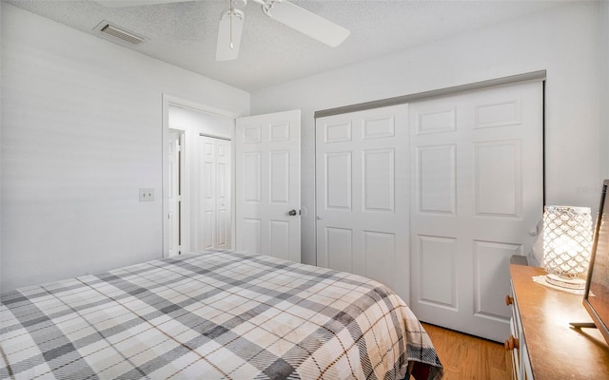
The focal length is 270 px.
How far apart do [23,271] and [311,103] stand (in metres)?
2.64

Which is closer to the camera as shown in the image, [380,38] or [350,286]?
[350,286]

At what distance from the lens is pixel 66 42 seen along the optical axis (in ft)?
6.36

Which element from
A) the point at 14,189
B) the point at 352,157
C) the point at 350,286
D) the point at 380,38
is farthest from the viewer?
the point at 352,157

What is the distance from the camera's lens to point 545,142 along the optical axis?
182 cm

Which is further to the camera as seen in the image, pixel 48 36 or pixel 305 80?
pixel 305 80

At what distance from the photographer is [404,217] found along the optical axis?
7.64 feet

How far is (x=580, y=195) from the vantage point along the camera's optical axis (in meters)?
1.71

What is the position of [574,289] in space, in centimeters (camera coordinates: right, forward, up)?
(106, 106, -39)

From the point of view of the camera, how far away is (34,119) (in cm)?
179

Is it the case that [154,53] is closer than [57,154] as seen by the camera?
No

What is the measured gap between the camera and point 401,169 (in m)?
2.35

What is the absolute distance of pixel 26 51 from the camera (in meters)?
1.77

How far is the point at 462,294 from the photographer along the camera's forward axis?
6.97 ft

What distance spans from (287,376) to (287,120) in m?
2.47

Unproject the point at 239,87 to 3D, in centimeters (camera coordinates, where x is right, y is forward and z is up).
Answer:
(-77, 319, 120)

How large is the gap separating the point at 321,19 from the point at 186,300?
1.48m

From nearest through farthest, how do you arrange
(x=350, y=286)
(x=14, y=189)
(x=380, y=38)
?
(x=350, y=286)
(x=14, y=189)
(x=380, y=38)

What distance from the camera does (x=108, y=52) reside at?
2141 mm

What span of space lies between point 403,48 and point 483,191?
1.35 metres

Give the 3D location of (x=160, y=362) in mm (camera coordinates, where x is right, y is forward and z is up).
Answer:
(-408, 767, -489)

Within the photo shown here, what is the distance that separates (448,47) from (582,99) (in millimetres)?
936

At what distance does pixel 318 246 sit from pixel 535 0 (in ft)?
8.16
